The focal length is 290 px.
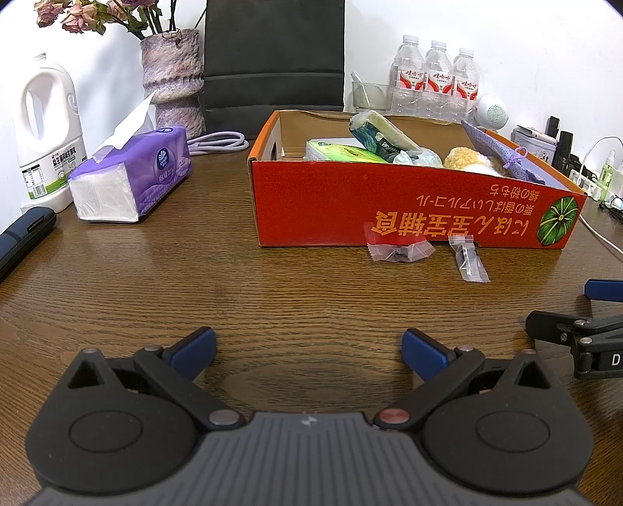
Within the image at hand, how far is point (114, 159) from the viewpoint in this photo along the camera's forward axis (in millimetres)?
225

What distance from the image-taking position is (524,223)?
0.213 m

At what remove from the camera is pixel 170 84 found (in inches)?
17.03

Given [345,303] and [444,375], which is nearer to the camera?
[444,375]

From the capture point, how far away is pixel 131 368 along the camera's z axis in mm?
80

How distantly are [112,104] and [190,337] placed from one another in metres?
0.773

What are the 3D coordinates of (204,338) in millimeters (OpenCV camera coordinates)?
(-50, 36, 127)

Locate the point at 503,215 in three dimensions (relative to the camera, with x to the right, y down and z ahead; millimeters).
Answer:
(164, -39, 207)

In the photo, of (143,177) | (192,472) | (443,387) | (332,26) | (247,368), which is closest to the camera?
(192,472)

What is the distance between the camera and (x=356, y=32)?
0.461m

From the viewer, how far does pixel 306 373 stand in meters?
0.143

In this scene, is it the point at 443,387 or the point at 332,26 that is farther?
the point at 332,26

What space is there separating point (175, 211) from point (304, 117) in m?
0.214

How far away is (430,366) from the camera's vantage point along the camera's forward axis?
108 mm

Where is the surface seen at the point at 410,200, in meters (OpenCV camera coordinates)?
(0.073, -0.044, 0.200)

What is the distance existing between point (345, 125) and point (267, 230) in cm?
24.2

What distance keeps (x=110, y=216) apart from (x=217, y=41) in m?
0.372

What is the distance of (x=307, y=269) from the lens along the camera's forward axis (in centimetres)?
20.7

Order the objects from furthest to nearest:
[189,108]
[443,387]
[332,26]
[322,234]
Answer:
[189,108] → [332,26] → [322,234] → [443,387]

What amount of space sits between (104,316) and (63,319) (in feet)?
0.147

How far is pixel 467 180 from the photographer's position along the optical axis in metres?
0.188

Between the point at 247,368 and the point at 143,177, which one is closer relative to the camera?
the point at 247,368

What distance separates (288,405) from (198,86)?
575 millimetres
